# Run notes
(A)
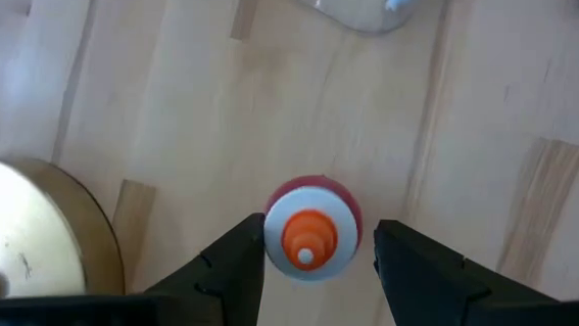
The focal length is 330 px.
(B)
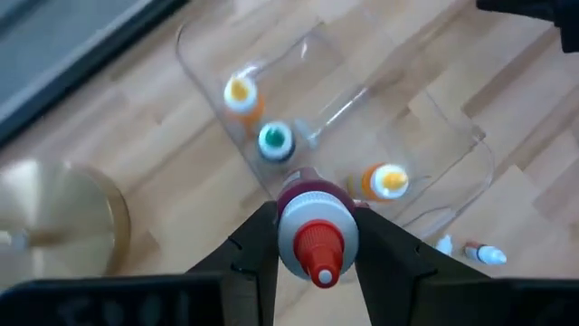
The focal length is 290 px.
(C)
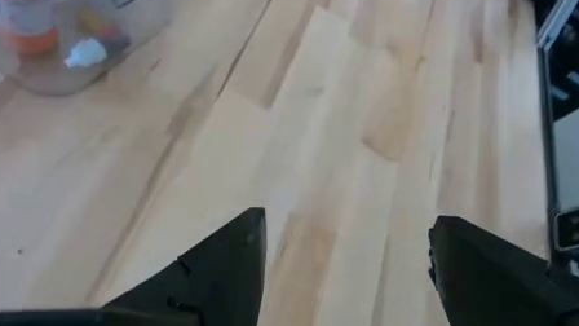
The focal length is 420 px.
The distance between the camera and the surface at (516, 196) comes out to 44cm.
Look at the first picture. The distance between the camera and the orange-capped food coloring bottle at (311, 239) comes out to 9cm.
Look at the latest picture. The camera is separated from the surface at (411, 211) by 38cm.
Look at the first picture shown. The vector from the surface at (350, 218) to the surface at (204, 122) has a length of 13cm.
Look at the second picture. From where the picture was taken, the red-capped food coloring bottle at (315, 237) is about 9cm away.
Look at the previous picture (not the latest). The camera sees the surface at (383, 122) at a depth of 35cm.
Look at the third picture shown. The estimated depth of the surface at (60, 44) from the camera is 31cm.
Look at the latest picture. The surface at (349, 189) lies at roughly 36cm from the camera.
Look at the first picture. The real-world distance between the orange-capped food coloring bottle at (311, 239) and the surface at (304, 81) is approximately 12cm.
